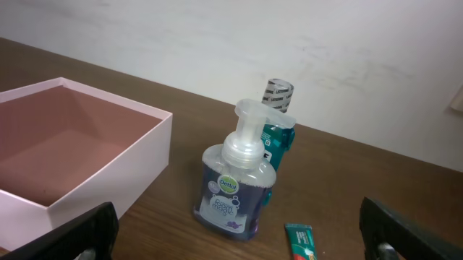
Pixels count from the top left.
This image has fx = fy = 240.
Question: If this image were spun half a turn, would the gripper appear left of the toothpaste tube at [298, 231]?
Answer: no

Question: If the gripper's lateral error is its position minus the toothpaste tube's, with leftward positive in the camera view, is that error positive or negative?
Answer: positive

